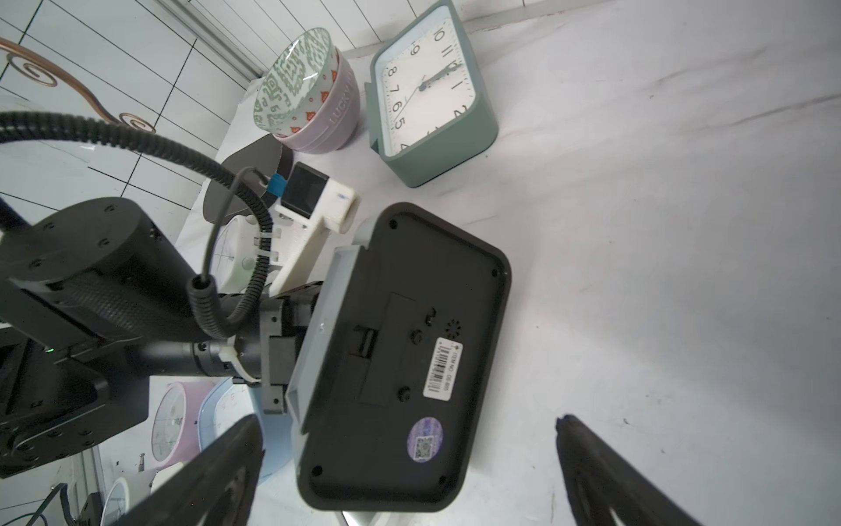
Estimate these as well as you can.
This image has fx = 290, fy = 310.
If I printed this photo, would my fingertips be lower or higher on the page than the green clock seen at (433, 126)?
lower
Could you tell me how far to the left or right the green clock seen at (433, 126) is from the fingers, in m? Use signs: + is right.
0.017
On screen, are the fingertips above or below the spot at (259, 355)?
below
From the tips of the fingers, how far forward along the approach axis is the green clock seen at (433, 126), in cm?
20.5
